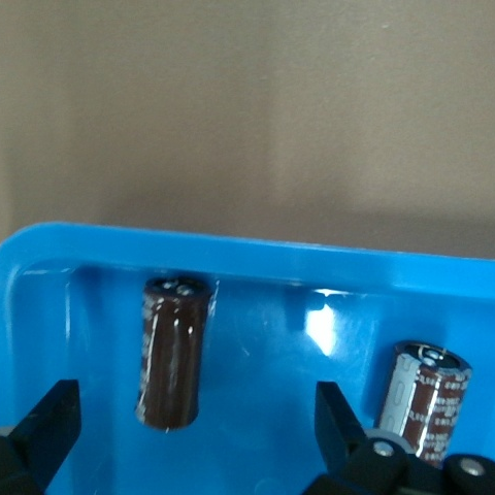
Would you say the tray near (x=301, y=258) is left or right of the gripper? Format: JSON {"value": "right"}
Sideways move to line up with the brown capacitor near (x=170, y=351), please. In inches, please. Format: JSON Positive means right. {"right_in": -0.4}
